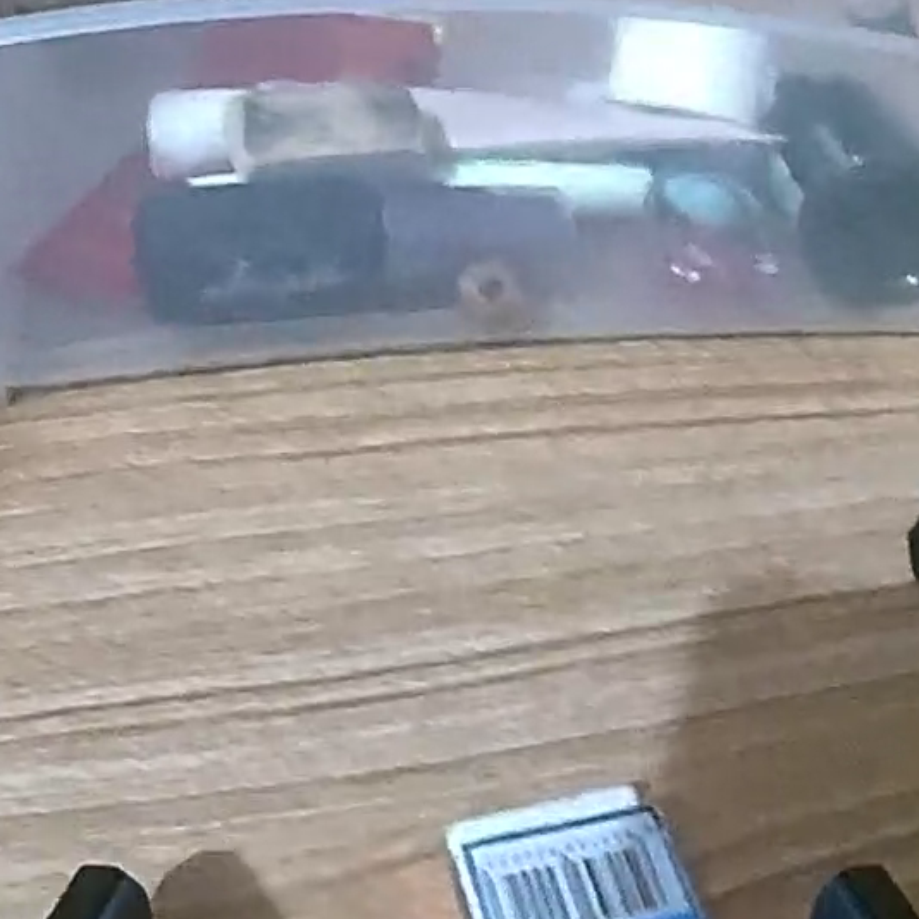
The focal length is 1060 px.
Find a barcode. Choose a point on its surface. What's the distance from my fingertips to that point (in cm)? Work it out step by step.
Where the fingertips would meet: pixel (479, 881), depth ≈ 13.1 cm
Barcode: pixel (544, 895), depth ≈ 12.5 cm
Forward = object depth - fingertip depth = 12.5 - 13.1 = -0.6 cm
Right of the fingertips ≈ 0.8 cm
Down from the fingertips ≈ 0.0 cm
Straight-line distance = √(forward² + right² + down²) = √((-0.6)² + 0.8² + 0.0²) = 1.0 cm
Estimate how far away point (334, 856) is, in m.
0.133
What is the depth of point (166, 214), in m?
0.164
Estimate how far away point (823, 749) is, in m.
0.152
